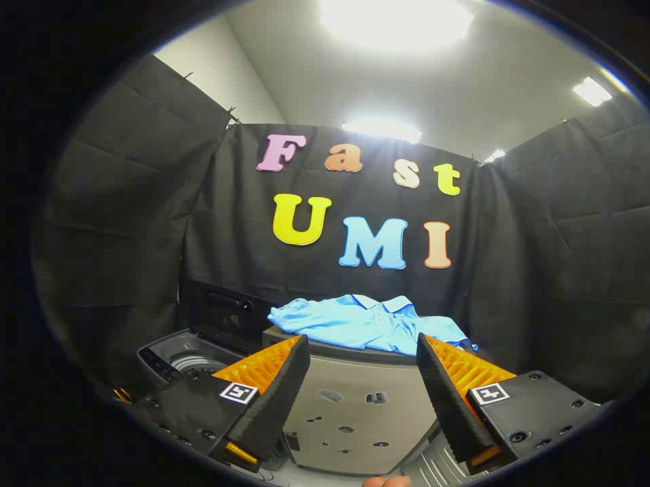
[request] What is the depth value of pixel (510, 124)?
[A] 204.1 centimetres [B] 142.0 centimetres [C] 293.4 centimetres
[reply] B
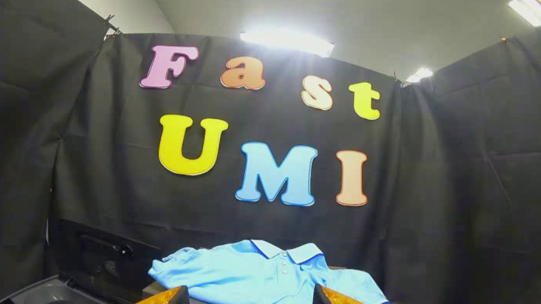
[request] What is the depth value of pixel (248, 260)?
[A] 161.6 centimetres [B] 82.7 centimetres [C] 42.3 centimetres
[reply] C
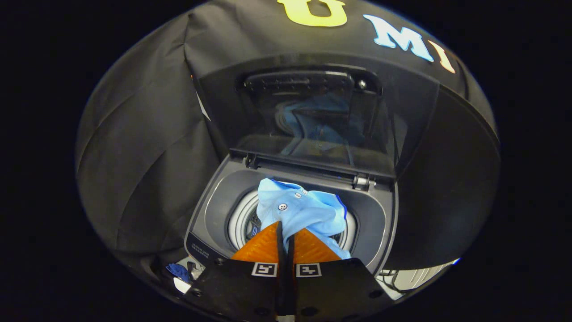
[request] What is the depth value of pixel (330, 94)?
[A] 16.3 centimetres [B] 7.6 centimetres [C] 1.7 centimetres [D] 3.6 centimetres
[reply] A
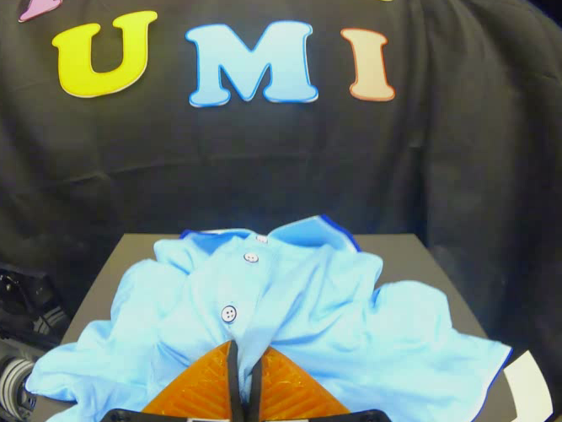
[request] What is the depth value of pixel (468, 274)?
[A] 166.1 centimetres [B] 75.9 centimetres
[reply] B
